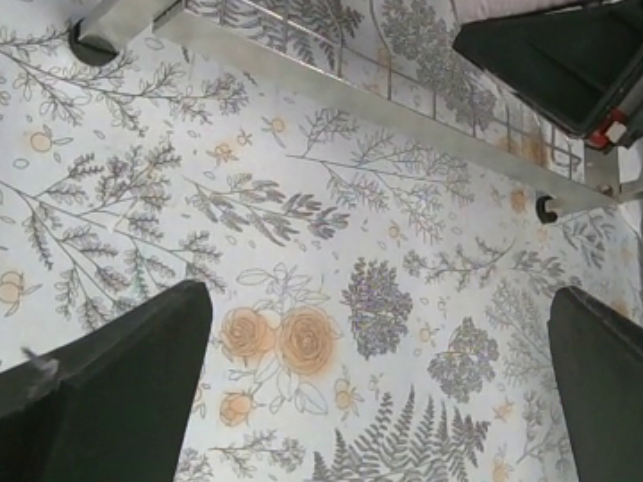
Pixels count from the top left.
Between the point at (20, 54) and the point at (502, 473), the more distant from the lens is the point at (502, 473).
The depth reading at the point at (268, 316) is fifteen inches.
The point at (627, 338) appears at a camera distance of four inches.
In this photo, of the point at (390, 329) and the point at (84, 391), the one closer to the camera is the point at (84, 391).
